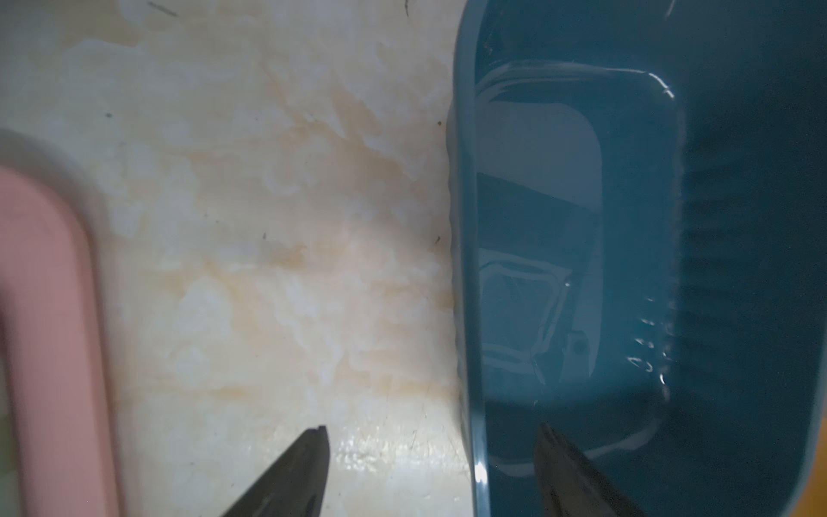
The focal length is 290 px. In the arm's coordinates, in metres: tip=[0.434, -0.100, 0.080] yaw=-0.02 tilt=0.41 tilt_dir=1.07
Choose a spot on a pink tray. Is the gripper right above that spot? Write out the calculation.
Pink tray: pixel (79, 469)
Going straight down, the gripper lands at: (398, 355)
Gap right in the picture ≈ -0.150 m
Gap up in the picture ≈ -0.040 m
Picture right, in the arm's axes = (cos(yaw), sin(yaw)) = (cos(-0.02), sin(-0.02)) = (1.000, -0.020)
Picture up, in the arm's axes = (-sin(yaw), cos(yaw)) = (0.020, 1.000)
Move = gap right * picture right + gap up * picture up = -0.150 * (1.000, -0.020) + (-0.040) * (0.020, 1.000) = (-0.151, -0.037) m
Target = tip + move = (0.434, -0.100) + (-0.151, -0.037) = (0.283, -0.137) m
Distance to move = sqrt((-0.151)^2 + (-0.037)^2) = 0.155 m
Lined up (within 0.02 m)? 0.155 >= 0.02, so no
